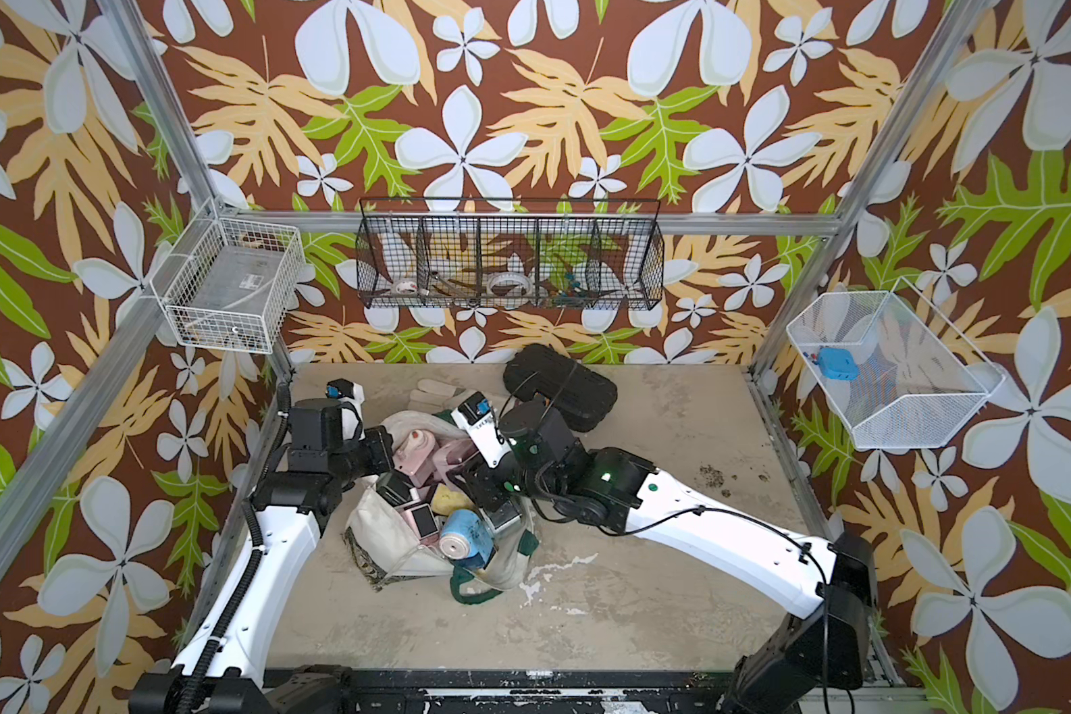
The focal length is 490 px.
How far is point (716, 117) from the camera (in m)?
0.82
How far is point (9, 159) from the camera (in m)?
0.55
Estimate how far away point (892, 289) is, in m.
0.84
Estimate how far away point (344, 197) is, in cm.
92.8
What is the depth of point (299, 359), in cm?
125.0
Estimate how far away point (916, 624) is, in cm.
79.8
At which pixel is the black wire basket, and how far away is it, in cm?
(423, 252), 98.5 cm
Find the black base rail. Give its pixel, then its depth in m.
(378, 710), 0.763 m
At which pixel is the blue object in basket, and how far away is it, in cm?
(837, 363), 87.6 cm
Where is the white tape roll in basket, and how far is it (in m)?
(520, 282), 0.996 m
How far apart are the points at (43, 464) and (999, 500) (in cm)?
119.2
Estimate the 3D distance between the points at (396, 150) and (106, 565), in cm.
78.8
